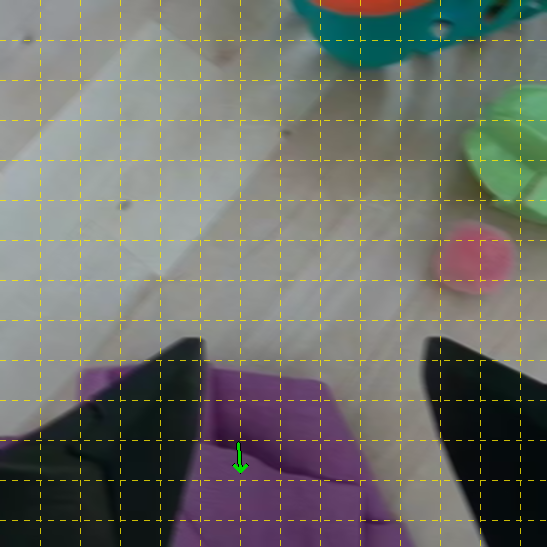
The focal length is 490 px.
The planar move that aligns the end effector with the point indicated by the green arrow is 2.1 centimetres to the left and 6.0 centimetres down.
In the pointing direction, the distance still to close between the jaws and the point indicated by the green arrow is 3.4 centimetres.
